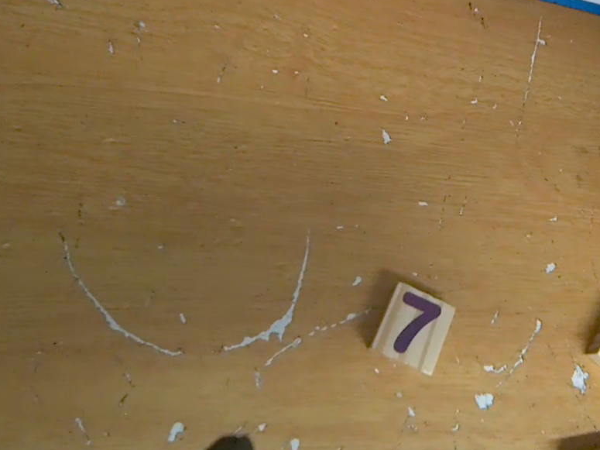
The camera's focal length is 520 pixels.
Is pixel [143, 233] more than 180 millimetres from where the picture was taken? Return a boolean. true
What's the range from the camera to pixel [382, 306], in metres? 0.251 metres.
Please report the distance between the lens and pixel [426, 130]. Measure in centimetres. Around 27.0 centimetres.
